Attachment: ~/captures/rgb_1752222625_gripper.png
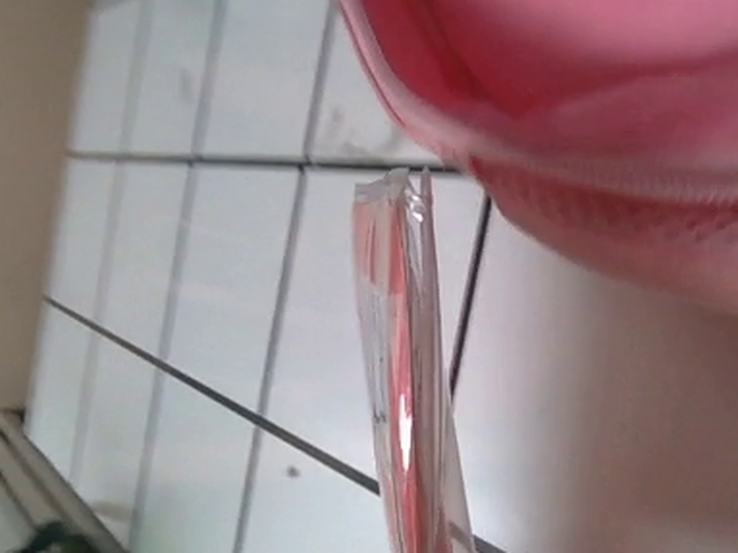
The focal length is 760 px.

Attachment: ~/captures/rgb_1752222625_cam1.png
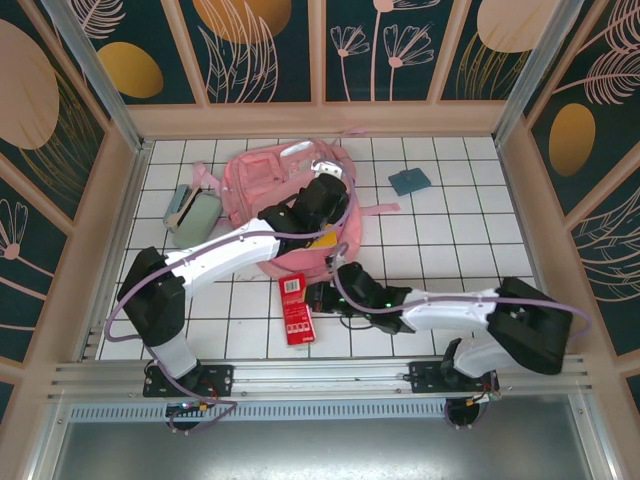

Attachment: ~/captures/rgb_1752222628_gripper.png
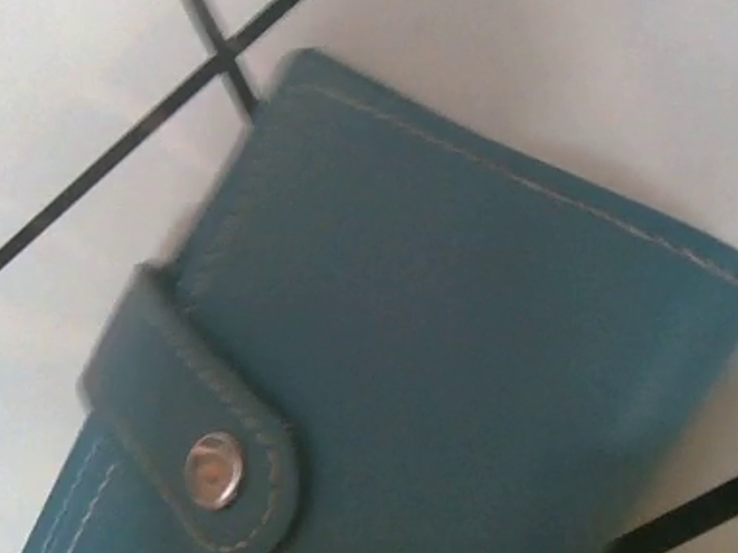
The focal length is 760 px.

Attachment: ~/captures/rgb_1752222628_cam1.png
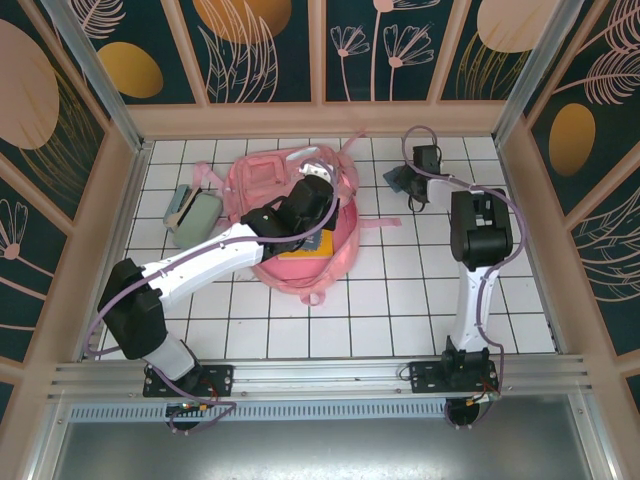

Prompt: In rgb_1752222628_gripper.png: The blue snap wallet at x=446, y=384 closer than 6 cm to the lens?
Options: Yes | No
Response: No

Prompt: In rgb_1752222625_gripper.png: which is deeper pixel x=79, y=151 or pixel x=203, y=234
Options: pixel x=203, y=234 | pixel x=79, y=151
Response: pixel x=79, y=151

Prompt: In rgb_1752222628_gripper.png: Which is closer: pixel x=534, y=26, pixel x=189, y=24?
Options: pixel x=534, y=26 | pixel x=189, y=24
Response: pixel x=534, y=26

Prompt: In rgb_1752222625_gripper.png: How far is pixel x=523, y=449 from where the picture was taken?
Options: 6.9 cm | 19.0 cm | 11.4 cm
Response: 19.0 cm

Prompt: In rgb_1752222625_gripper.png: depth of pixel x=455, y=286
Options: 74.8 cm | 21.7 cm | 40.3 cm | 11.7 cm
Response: 21.7 cm

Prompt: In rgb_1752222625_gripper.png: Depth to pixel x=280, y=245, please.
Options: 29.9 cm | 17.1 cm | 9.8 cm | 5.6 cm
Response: 29.9 cm

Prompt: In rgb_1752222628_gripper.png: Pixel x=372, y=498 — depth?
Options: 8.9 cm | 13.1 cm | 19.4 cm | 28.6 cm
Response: 8.9 cm

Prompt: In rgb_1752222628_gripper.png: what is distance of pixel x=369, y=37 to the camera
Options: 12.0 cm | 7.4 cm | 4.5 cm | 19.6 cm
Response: 12.0 cm

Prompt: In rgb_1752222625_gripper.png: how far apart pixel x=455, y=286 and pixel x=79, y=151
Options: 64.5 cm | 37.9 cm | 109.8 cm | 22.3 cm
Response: 37.9 cm

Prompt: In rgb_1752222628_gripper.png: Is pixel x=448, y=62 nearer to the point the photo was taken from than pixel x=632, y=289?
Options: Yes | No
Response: No

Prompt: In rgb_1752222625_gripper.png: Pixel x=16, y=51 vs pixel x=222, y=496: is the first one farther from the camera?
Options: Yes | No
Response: Yes

